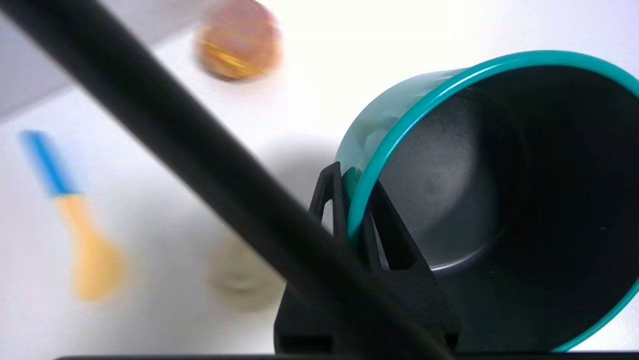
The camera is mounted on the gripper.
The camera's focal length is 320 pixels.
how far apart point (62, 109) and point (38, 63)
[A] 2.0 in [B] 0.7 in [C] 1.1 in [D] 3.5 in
[A] 2.0 in
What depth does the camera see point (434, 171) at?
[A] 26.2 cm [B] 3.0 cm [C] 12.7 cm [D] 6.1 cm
[C] 12.7 cm
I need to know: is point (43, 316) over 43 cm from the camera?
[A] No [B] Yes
[A] No
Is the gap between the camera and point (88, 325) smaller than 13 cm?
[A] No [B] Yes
[A] No
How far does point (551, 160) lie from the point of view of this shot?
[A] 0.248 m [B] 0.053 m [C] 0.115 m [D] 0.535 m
[C] 0.115 m
